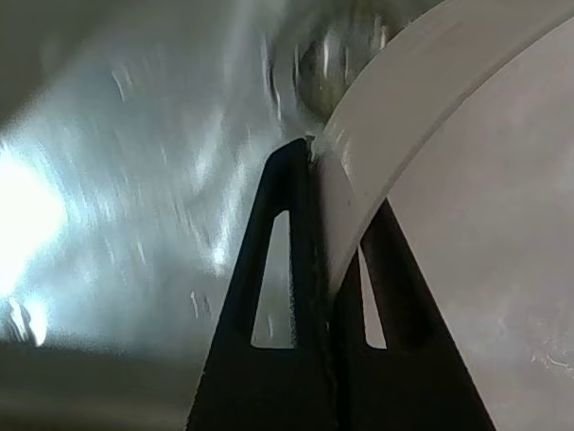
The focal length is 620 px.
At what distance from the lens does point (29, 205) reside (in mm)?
370

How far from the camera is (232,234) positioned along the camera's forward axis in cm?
41.1

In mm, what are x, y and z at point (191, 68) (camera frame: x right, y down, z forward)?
(-59, -90, 373)

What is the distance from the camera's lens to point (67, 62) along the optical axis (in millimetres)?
350

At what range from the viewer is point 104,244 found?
0.390 m

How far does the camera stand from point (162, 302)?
0.412 metres

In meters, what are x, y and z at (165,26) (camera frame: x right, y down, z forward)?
(-0.073, -0.113, 0.361)

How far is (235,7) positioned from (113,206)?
0.476ft

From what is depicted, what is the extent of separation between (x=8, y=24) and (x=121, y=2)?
0.064 meters

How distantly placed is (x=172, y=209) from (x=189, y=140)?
0.046 m

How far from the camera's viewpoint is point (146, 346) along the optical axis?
419 mm

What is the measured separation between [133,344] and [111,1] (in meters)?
0.222

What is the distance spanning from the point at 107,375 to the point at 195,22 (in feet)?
0.791

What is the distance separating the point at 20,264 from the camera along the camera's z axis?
0.379m

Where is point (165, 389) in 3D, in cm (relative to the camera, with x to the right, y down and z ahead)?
(-8.6, 12.1, 43.1)

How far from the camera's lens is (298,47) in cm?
38.7

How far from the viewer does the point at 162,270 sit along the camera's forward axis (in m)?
0.405

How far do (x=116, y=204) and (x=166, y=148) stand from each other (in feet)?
0.156
